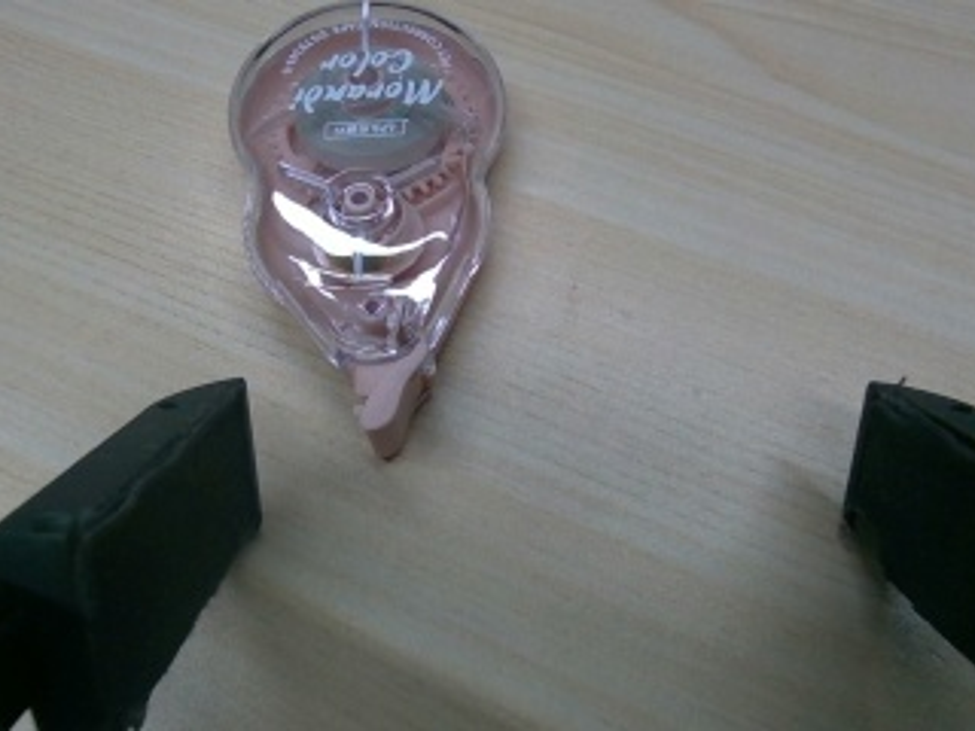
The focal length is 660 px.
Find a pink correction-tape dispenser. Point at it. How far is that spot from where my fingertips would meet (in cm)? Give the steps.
Where the fingertips would meet: pixel (544, 403), depth ≈ 11.2 cm
Pink correction-tape dispenser: pixel (367, 108), depth ≈ 12.2 cm
Ahead = object depth - fingertip depth = 12.2 - 11.2 = 1.0 cm
Right of the fingertips ≈ -3.2 cm
Down from the fingertips ≈ -5.4 cm
Distance = √(ahead² + right² + down²) = √(1.0² + (-3.2)² + (-5.4)²) = 6.4 cm
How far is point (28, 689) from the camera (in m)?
0.056
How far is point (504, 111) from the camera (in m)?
0.129
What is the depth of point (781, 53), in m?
0.151
